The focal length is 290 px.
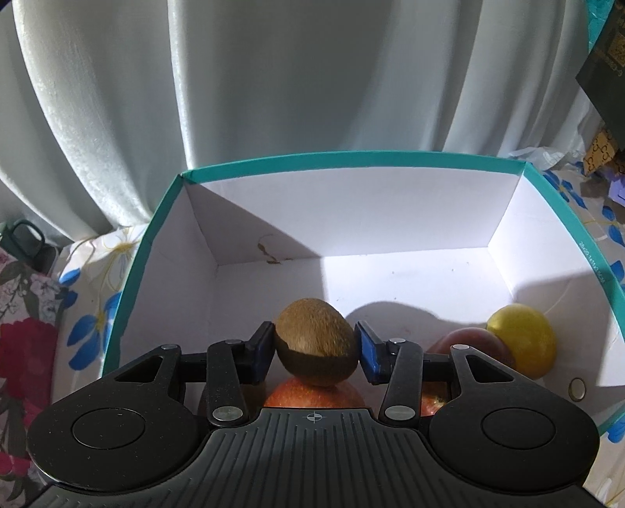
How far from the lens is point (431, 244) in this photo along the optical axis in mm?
264

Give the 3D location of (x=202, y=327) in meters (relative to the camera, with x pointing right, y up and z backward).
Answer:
(-0.089, -0.057, -0.222)

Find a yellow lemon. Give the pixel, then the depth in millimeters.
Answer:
[524, 340], 153 millimeters

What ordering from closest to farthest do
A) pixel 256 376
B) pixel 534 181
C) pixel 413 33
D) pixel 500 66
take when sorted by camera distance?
1. pixel 256 376
2. pixel 534 181
3. pixel 413 33
4. pixel 500 66

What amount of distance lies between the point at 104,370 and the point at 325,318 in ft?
0.344

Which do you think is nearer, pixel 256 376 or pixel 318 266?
pixel 256 376

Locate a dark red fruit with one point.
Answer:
(475,344)

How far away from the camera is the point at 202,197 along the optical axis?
20.9cm

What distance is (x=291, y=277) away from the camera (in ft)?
0.848

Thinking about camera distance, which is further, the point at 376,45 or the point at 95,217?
the point at 95,217

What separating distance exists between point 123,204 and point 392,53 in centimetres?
35.0

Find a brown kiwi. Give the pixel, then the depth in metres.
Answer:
[315,332], 0.124 metres

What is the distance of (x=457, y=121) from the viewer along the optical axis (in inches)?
13.37

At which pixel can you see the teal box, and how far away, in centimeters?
(352, 162), 19.6 centimeters

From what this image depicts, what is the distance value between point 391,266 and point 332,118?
7.03 inches

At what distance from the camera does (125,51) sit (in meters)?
0.167

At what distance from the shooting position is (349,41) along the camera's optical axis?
0.236m

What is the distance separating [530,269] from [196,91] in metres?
0.333

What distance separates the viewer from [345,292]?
0.806ft

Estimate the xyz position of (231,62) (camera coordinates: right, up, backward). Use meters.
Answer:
(-0.071, 0.173, -0.210)

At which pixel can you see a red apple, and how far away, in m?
(313, 397), 0.133 m

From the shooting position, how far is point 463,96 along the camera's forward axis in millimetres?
308
